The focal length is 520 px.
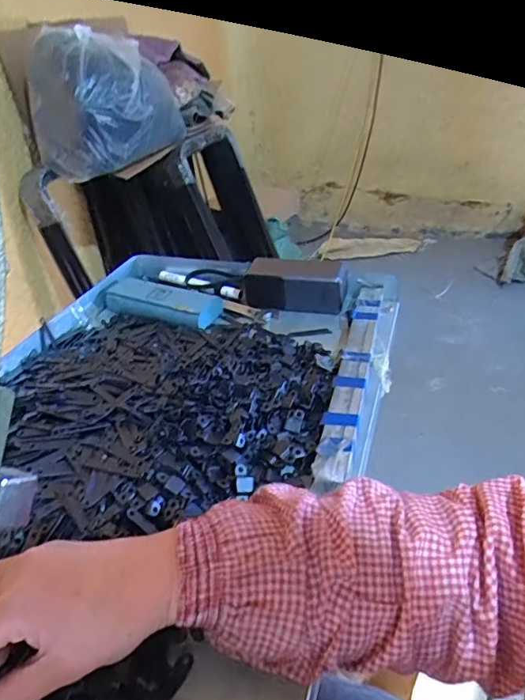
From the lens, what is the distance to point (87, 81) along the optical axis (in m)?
1.164

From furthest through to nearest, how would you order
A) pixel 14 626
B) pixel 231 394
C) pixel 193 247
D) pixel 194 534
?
pixel 193 247 → pixel 231 394 → pixel 194 534 → pixel 14 626

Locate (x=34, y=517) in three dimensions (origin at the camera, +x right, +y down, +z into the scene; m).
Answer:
(-0.178, 0.131, 0.402)

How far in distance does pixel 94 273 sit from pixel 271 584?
158.8 centimetres

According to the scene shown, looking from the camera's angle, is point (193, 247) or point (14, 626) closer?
point (14, 626)

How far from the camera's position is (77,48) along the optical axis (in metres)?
1.195

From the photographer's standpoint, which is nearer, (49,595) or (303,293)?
(49,595)

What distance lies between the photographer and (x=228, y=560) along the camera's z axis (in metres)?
0.300

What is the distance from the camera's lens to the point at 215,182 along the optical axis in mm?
1802

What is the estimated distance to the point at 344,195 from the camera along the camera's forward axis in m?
2.427

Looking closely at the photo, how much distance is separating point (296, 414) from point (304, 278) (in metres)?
0.222

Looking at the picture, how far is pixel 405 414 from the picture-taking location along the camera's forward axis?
66.72 inches

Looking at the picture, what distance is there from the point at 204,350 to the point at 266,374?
3.89 inches

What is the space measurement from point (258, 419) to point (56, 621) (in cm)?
25.1

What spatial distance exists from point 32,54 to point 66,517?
1.269 m

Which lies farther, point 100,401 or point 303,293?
point 303,293

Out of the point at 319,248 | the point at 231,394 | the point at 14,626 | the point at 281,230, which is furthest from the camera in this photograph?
the point at 319,248

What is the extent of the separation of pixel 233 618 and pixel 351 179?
7.557 ft

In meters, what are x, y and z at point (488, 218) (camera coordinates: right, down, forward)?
(1.141, -0.664, 2.609)

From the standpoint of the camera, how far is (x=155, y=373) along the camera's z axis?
1.819 feet

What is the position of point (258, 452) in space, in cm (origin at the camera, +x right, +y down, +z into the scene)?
(-0.3, 9.0, 45.6)

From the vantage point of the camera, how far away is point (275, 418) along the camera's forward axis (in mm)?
497

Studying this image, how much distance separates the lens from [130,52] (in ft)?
3.895
